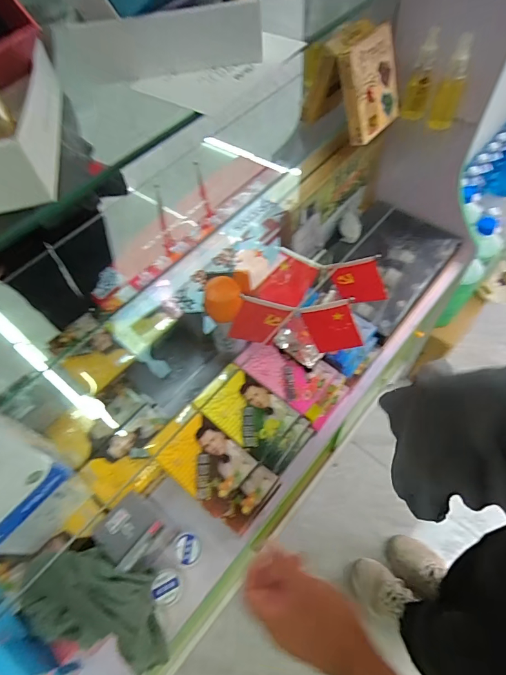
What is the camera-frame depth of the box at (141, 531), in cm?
61.3
